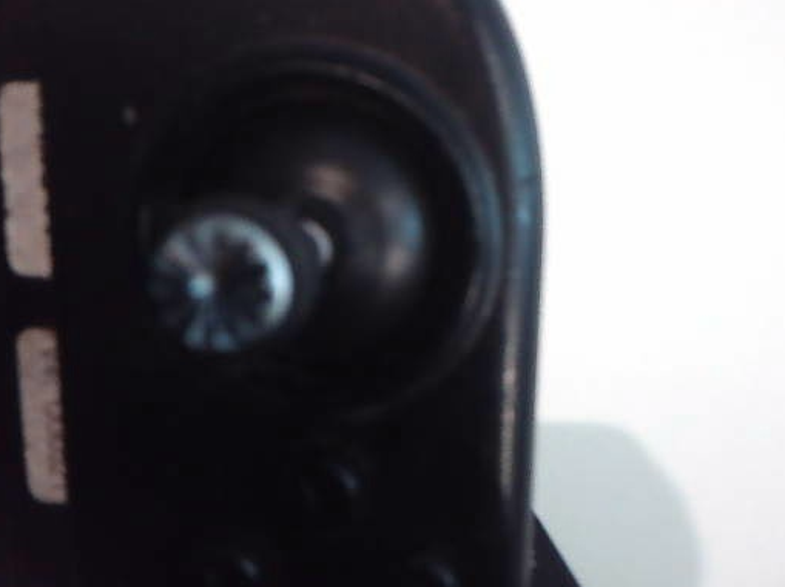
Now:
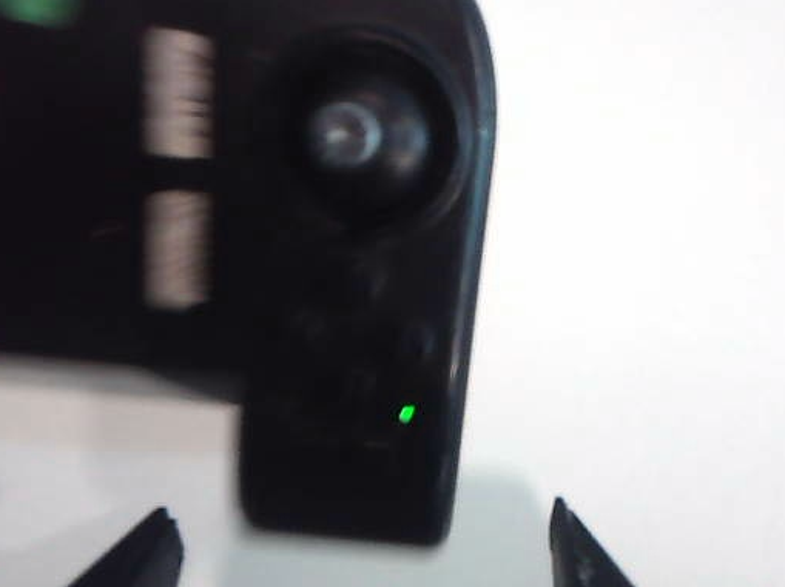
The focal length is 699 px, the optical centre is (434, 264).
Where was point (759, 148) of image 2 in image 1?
out of view
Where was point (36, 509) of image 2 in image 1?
out of view
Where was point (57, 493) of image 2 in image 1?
out of view
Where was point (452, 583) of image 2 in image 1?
out of view
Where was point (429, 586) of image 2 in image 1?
out of view
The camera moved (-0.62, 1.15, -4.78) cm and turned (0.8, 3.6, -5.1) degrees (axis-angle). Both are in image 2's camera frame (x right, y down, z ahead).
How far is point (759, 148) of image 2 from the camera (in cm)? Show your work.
Same point in image 1: out of view, so can't triangulate
Estimated depth ≈ 14.3 cm
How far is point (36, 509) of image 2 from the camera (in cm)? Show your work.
Same point in image 1: out of view, so can't triangulate
Estimated depth ≈ 17.6 cm
